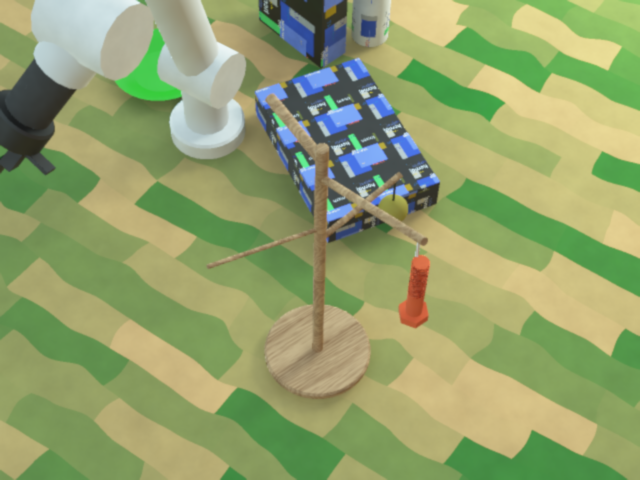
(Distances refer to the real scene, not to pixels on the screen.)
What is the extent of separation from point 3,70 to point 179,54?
0.457 m

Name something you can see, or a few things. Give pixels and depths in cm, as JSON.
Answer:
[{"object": "ball", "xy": [394, 206], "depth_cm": 146.9}, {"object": "bolt", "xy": [415, 303], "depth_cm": 125.5}]

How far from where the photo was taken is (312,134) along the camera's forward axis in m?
1.824

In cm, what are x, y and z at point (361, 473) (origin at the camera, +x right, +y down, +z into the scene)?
(5.7, 31.9, 154.6)

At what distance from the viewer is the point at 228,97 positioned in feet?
5.861

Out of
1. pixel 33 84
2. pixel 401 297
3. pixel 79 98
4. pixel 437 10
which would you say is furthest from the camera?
pixel 437 10

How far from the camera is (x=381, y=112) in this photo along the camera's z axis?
185.4cm

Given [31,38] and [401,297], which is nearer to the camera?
[401,297]

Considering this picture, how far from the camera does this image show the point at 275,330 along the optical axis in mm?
1660

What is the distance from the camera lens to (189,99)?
179.1cm

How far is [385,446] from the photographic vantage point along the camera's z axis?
157.0 centimetres

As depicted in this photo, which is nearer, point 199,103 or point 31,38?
point 199,103

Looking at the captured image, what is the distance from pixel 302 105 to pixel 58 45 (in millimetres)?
634

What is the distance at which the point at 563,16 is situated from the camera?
2.074 meters

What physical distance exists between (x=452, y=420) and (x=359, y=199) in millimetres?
471

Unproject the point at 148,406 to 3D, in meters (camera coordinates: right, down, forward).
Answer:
(-0.242, 0.235, 1.601)

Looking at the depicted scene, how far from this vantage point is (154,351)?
5.423 feet

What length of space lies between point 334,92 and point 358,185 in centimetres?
19.9
